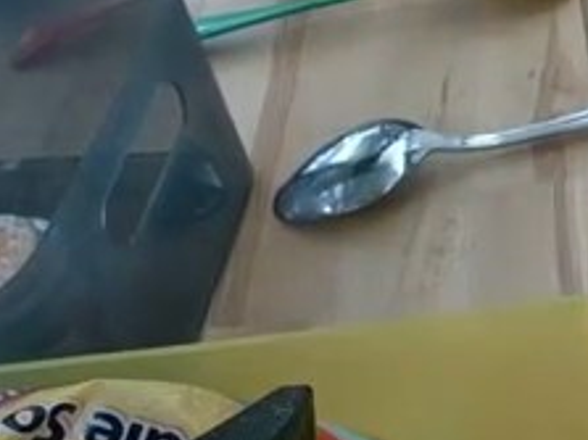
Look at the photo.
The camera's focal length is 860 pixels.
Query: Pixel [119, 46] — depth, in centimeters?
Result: 31.3 centimeters
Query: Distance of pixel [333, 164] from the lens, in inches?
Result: 12.0 inches
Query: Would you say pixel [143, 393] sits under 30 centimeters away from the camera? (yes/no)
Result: Yes
